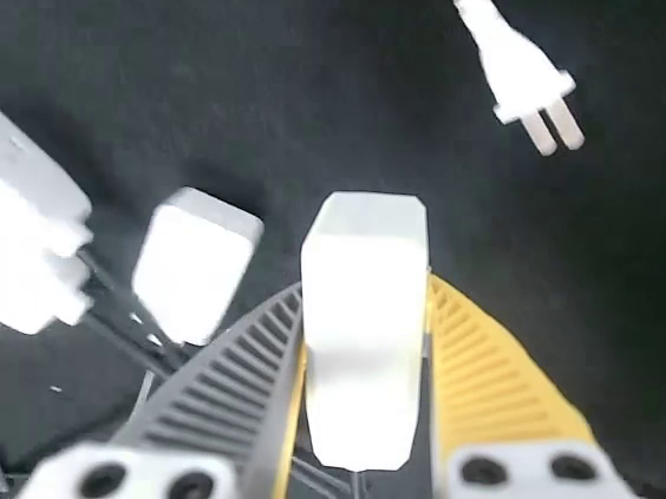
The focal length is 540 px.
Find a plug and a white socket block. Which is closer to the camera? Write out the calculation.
Plug: pixel (526, 83), depth ≈ 15.4 cm
White socket block: pixel (366, 244), depth ≈ 10.5 cm
Depths: 10.5 < 15.4
Closer to the camera: white socket block
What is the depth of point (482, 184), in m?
0.183
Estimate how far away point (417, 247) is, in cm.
10.5
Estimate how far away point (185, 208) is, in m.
0.170
